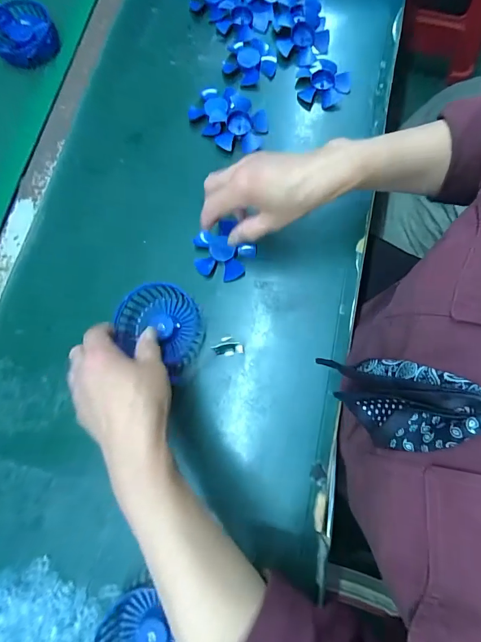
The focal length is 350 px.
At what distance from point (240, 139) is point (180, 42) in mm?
186

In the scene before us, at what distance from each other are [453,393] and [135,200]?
413 millimetres

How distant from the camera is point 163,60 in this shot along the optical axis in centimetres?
47.6

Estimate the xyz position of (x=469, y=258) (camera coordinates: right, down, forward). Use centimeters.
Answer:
(16.4, -4.6, 23.1)

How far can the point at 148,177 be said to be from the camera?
1.509ft

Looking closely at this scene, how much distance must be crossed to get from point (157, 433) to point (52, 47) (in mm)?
545

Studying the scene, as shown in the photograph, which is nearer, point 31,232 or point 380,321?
point 380,321

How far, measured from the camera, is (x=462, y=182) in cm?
32.1

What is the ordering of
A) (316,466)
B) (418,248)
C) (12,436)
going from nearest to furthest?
(316,466) → (12,436) → (418,248)

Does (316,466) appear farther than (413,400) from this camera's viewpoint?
Yes

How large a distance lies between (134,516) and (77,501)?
0.152m

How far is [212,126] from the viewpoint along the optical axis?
44.2cm

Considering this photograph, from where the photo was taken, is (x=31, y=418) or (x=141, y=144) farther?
(x=141, y=144)

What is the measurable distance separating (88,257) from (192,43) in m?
0.338

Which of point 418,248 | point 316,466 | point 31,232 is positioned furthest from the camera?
point 418,248

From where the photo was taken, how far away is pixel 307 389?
1.236 feet

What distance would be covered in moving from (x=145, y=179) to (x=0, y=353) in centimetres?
26.3

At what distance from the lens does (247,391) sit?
1.266 ft

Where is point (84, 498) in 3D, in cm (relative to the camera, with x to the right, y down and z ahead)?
(-15.1, 17.5, 38.8)

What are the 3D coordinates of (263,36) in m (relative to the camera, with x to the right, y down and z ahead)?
(0.035, -0.400, 0.470)

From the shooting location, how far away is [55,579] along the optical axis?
1.229 ft

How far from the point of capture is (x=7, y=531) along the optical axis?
15.39 inches

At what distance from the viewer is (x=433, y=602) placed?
0.189 meters
